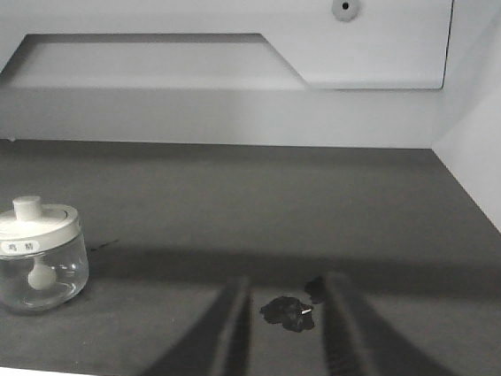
### Right or left: which way would the jar @ [44, 263] need to move to be horizontally centred in the frame?
Right.

### With the lid @ [36, 227] held fixed, is a leftward move what the gripper needs to line up with it? Answer yes or no.
Yes.

### Does pushing the gripper 10 cm ahead make its fingertips undershoot the jar @ [44, 263]? Answer yes or no.
Yes.

